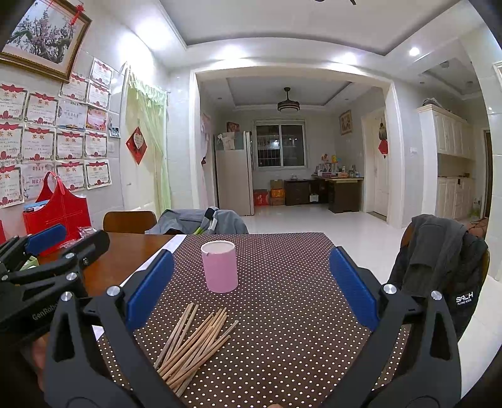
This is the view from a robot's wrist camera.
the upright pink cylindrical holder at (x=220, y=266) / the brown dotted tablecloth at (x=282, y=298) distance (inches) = 6.3
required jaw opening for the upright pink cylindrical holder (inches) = 3.1
